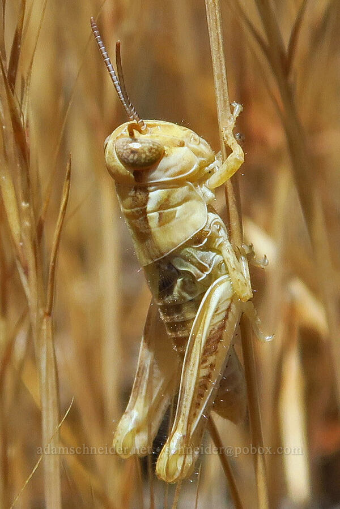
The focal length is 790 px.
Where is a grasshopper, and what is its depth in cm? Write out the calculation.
Location: (179, 283)
Endpoints: (94, 21), (192, 469)
Size in pixels = sqrt((192 - 94)**2 + (469 - 21)**2) = 459 px
Physical size ~ 2.1 cm
Distance from the camera = focal length * physical size / size in pixels = 790 * 2.1 / 459 = 3.6 cm
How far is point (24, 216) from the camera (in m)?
0.03
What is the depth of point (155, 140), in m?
0.04
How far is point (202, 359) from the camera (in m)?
0.04
